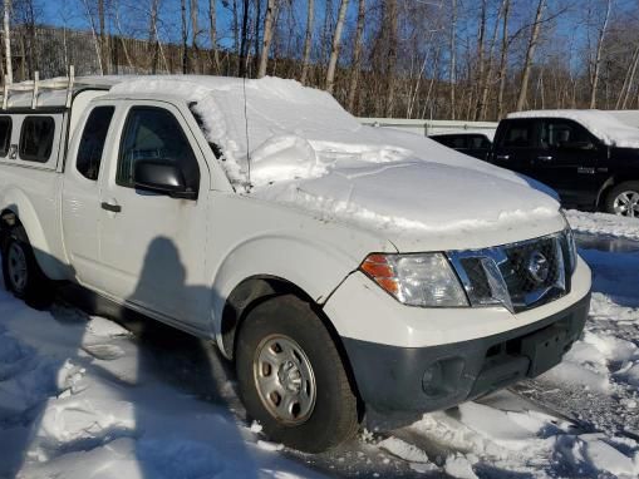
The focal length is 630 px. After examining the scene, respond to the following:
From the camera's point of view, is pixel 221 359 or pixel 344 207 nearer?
pixel 344 207

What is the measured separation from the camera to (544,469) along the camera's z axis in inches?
116

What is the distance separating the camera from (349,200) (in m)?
2.89

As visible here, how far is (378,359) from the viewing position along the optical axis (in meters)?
2.59

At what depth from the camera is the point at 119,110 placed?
404 centimetres

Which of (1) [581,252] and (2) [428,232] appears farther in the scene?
(1) [581,252]

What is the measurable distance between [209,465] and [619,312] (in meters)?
3.94

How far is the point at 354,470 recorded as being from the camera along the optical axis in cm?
287

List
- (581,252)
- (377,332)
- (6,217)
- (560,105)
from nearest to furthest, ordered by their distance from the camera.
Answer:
(377,332), (6,217), (581,252), (560,105)

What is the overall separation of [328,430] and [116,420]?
43.3 inches

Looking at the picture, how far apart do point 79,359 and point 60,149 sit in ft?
5.29

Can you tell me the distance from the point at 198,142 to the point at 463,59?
27938mm

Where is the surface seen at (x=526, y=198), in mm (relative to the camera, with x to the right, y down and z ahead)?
(1075, -211, 3311)

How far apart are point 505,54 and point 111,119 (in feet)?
81.1

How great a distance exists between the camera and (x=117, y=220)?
392 centimetres

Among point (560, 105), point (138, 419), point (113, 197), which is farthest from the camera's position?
point (560, 105)

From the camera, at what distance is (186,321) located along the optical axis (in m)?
3.57

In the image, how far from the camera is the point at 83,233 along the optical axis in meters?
4.27

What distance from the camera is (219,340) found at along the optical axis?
130 inches

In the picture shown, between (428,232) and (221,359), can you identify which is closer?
(428,232)

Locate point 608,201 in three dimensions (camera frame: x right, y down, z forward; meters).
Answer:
(4.75, -0.63, 10.55)

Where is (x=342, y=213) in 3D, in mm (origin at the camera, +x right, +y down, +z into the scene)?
(101, -116, 2853)

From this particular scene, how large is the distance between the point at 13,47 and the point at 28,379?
2209 centimetres
